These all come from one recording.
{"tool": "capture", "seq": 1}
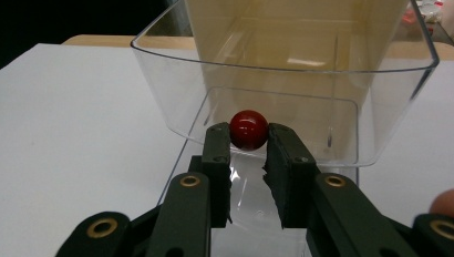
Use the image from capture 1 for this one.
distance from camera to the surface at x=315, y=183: 7.1 cm
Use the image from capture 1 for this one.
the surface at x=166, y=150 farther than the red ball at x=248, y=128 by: 17.7 cm
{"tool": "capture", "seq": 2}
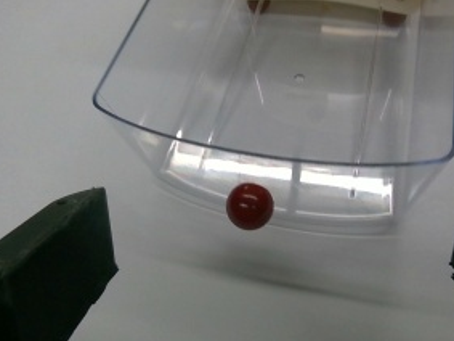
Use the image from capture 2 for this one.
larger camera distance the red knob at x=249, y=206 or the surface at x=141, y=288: the surface at x=141, y=288
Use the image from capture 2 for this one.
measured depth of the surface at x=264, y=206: 12.4 cm
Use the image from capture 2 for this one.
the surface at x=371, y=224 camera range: 15.1 cm
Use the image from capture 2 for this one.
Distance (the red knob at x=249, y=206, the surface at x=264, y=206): 0.5 cm
